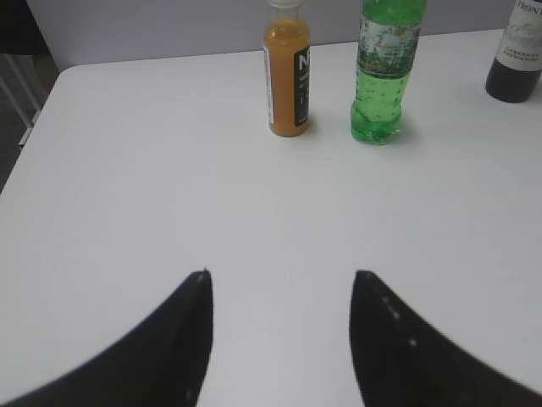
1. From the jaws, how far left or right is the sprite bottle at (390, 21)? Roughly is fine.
Right: 10 centimeters.
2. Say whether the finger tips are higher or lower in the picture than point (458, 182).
Lower.
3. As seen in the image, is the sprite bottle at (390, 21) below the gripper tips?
No.
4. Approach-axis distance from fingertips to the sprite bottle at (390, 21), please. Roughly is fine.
About 30 centimeters.
